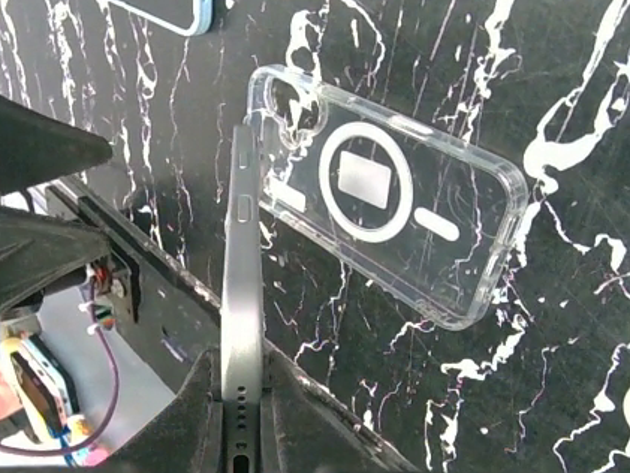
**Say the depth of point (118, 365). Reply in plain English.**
The camera is 0.635 meters from point (118, 365).

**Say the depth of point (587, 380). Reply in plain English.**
The camera is 0.225 meters from point (587, 380).

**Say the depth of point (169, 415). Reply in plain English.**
The camera is 0.095 meters from point (169, 415).

